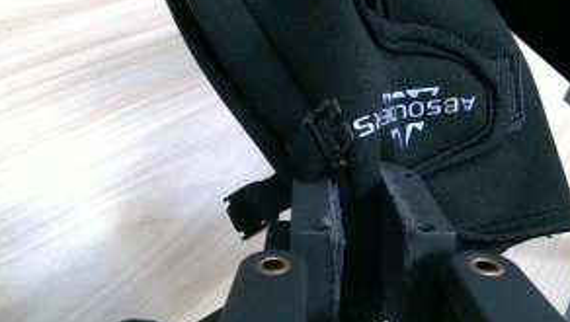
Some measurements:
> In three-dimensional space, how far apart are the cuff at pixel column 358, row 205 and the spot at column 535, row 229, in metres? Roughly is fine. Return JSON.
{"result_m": 0.07}
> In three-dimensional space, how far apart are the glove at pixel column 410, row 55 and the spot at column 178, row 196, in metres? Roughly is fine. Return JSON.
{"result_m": 0.18}
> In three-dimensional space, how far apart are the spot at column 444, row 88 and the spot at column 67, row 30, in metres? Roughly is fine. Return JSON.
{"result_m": 0.28}
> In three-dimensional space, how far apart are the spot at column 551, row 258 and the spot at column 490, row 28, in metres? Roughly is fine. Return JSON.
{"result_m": 0.27}
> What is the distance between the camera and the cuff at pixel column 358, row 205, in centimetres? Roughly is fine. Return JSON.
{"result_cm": 10}
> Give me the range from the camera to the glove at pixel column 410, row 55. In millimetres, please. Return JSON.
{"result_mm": 117}
